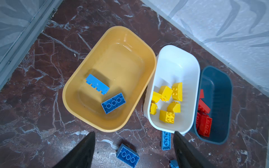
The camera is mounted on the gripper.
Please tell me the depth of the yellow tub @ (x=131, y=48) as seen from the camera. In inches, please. 12.4 inches
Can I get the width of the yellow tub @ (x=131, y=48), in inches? 6.5 inches
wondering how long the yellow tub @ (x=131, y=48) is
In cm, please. 24.6 centimeters
